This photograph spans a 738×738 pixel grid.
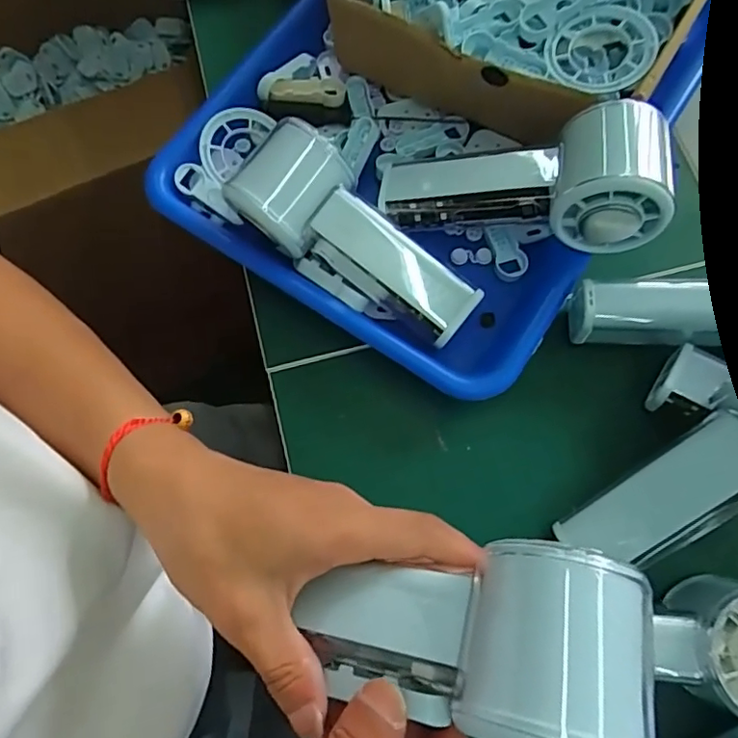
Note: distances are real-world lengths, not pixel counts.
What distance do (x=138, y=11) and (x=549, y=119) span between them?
69.2cm

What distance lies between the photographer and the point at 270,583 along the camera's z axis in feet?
0.672

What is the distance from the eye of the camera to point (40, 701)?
0.231 m

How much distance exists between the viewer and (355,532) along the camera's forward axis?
0.679ft

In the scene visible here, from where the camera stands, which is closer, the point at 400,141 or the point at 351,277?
the point at 351,277

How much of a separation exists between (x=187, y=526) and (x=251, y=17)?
39.7 centimetres

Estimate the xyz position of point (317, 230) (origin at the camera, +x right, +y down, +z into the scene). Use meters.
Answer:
(-0.029, -0.077, 0.312)

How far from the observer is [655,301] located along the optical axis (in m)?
0.294

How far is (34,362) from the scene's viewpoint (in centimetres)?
26.6

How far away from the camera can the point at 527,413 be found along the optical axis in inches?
12.83

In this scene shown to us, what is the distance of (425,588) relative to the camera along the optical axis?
204mm

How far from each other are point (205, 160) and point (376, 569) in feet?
0.877

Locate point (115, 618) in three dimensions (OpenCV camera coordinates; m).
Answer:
(-0.119, 0.117, 0.265)

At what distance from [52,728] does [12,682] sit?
0.048m

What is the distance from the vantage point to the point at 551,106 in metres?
0.305

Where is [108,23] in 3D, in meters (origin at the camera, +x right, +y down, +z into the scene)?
(-0.355, -0.470, 0.767)

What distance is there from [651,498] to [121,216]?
55.6 centimetres

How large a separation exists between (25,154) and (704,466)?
0.739 m

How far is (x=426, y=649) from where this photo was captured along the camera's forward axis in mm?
192

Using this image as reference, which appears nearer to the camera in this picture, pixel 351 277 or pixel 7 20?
pixel 351 277

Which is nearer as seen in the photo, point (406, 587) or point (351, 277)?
point (406, 587)

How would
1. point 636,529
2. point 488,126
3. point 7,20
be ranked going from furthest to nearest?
1. point 7,20
2. point 488,126
3. point 636,529

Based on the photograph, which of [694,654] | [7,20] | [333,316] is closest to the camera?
[694,654]
